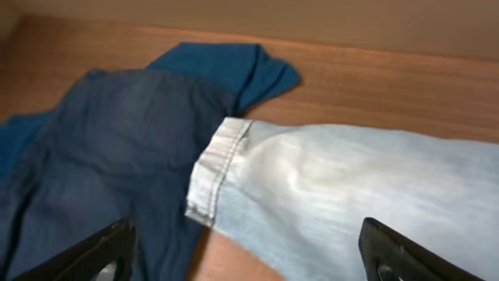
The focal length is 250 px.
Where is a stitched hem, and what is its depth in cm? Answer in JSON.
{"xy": [214, 172], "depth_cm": 27.6}
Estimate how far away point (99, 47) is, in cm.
43.9
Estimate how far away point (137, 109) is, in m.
0.317
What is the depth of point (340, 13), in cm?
30.2
